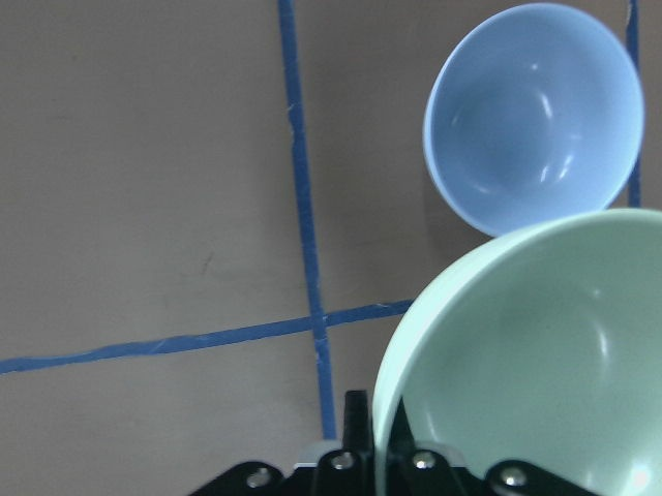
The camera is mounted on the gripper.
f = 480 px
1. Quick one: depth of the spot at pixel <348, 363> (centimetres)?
That's 34 cm.
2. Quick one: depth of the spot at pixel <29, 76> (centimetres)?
That's 29 cm.
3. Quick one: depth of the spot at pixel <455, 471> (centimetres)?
That's 12 cm.
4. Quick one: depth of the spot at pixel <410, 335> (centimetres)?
That's 15 cm.
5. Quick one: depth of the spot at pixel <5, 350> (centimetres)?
That's 31 cm.
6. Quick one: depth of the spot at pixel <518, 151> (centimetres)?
That's 32 cm.
